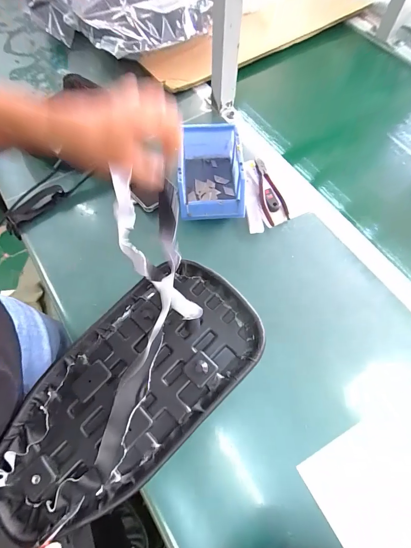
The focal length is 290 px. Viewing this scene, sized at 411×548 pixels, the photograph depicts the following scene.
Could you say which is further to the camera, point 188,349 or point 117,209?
point 117,209

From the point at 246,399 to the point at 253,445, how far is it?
70mm

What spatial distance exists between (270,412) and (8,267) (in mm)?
1520

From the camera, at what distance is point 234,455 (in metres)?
0.450

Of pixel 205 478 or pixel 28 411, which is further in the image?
pixel 205 478

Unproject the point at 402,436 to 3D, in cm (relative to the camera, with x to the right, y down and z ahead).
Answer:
(28.5, 23.5, 40.4)

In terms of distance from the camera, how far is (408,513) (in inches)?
13.71

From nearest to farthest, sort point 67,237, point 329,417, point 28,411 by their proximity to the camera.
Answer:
1. point 28,411
2. point 329,417
3. point 67,237

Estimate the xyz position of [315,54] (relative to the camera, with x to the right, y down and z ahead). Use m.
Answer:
(0.362, -0.718, 1.004)

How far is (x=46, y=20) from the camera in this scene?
2.831 ft

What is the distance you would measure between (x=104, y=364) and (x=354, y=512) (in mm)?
369

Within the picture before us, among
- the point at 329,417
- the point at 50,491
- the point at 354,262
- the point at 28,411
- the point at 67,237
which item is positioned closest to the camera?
the point at 50,491

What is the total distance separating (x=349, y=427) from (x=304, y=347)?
0.130 metres

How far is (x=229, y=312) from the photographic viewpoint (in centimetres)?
39.5

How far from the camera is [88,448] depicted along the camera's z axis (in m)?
0.341

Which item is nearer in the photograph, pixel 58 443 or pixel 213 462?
pixel 58 443

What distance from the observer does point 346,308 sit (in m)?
0.499

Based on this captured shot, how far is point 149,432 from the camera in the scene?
34.2 centimetres

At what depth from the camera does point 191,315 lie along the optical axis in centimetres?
37.7

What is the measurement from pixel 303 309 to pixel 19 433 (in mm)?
451

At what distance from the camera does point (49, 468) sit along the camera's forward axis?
0.333 m

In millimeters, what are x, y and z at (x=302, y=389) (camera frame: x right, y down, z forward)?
(157, 187, 457)

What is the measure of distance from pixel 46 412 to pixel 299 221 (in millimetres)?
521
